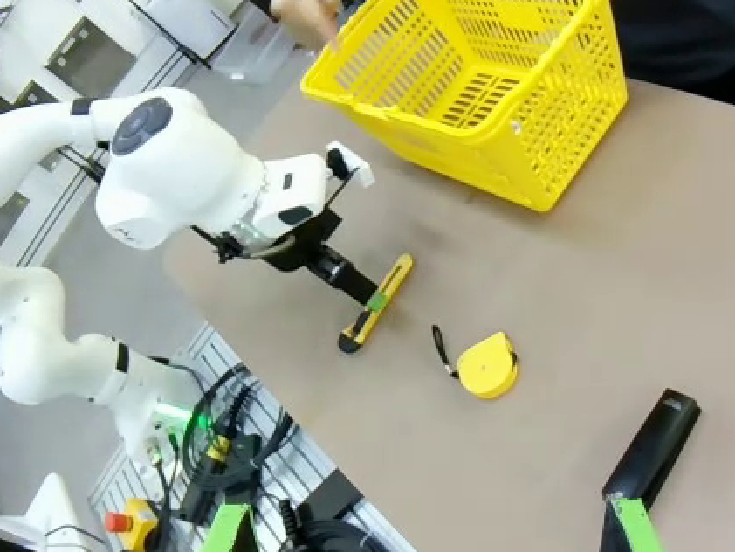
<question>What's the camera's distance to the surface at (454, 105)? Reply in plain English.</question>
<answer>Roughly 0.891 m from the viewpoint.</answer>
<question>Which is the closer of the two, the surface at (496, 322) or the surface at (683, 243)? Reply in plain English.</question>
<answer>The surface at (683, 243), by the look of it.</answer>
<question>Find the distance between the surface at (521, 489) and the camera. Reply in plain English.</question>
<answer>Estimated at 0.564 m.</answer>
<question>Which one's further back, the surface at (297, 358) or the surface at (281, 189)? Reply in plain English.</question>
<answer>I'd go with the surface at (297, 358).</answer>
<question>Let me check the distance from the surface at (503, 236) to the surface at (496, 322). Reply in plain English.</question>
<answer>About 0.111 m.</answer>
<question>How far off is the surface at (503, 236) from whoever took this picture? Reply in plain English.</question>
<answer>0.728 m or so.</answer>
